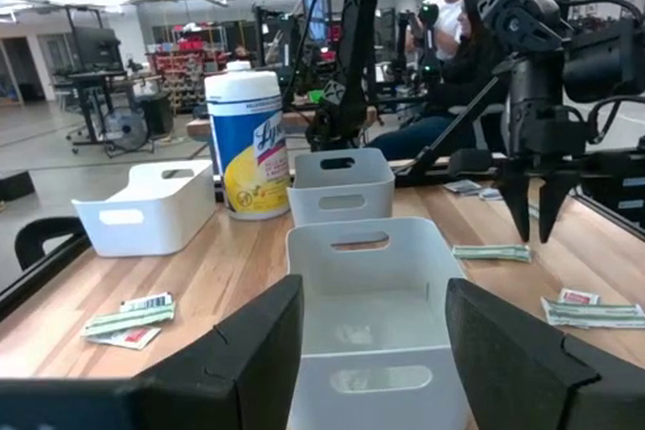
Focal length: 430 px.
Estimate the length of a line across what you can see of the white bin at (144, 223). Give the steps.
Actual span ≈ 20.8 cm
Edge pixels: (80, 216), (215, 203)
Apparent span = √((215 − 80)² + (216 − 203)²) = 136 px
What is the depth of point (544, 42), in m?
0.440
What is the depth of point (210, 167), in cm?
74.7
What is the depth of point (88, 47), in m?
4.275
